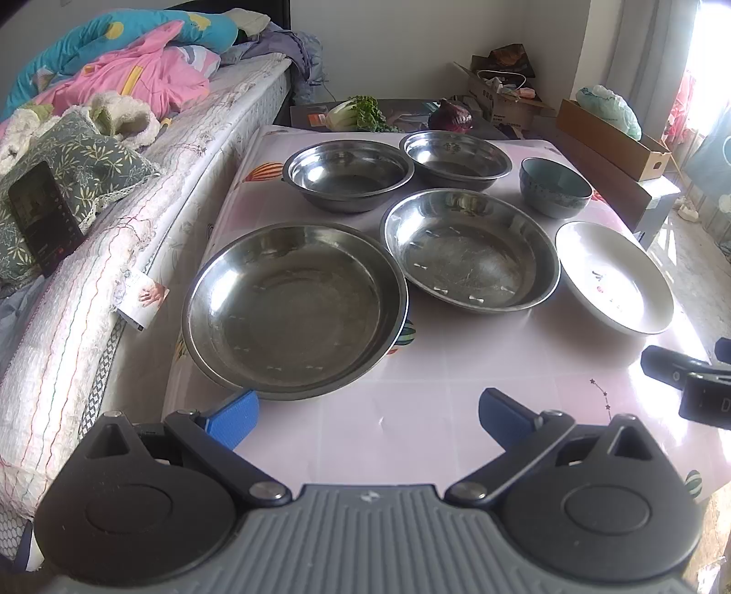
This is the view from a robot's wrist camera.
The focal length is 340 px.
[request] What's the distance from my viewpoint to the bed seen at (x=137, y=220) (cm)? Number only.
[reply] 31.8
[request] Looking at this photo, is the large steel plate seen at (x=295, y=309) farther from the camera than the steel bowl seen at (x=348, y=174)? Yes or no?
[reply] No.
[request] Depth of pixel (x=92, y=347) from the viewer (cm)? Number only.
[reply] 22.9
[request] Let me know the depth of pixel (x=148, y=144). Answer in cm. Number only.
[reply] 48.4
